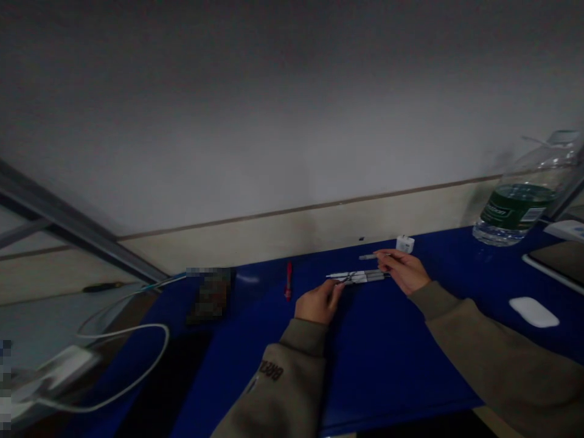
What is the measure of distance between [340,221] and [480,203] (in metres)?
0.396

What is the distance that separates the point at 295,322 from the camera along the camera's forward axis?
0.345 metres

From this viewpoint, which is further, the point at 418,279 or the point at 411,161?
the point at 411,161

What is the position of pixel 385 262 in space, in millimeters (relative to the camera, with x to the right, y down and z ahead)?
(177, 110, 348)

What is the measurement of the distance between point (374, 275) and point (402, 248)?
0.124 meters

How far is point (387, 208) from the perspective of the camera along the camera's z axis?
0.474 meters

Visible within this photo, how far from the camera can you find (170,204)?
0.461m

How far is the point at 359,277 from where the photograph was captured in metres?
0.428

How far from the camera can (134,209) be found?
1.591 feet

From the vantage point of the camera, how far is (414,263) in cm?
33.9

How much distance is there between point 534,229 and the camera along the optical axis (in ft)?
1.360

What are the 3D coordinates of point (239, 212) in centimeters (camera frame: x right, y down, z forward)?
(-10.6, -1.6, 45.5)

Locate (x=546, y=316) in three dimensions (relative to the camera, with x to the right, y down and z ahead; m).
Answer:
(0.413, 0.214, 0.240)

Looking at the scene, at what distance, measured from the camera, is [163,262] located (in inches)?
24.29

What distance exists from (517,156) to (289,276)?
640 millimetres

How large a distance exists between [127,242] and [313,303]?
1.620 ft

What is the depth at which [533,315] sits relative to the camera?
0.812 ft

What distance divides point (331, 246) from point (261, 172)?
315 millimetres

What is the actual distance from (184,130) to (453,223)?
2.255ft
